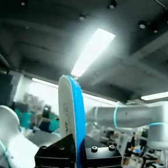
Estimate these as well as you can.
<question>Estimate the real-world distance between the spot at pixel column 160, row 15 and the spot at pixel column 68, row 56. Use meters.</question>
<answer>Looks like 2.52m.</answer>
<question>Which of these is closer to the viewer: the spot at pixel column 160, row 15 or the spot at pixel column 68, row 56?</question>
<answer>Pretty sure it's the spot at pixel column 160, row 15.</answer>
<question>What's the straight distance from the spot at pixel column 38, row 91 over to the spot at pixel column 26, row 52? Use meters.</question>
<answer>About 1.58m apart.</answer>
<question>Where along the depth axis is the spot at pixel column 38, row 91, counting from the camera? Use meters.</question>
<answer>That's 4.56m.</answer>
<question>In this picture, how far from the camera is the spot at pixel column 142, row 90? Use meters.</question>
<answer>That's 4.12m.</answer>
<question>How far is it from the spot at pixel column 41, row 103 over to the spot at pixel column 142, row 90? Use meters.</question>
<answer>3.73m</answer>
